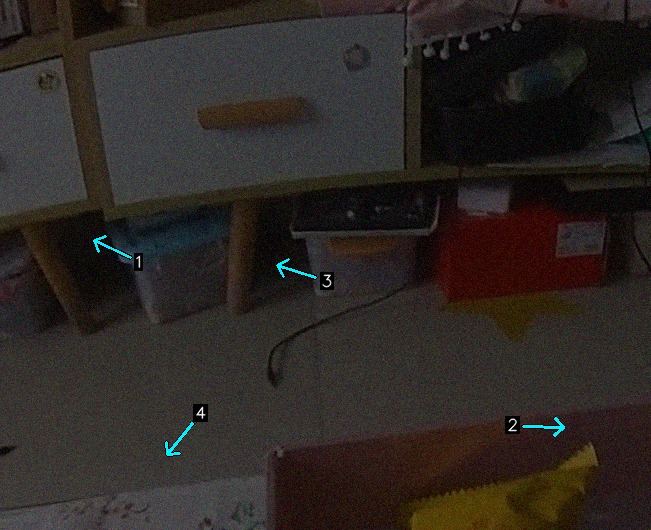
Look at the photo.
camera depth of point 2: 24.9 cm.
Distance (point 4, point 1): 36.7 cm.
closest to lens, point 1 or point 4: Point 4.
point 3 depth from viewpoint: 106.1 cm.
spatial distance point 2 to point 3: 82.9 cm.
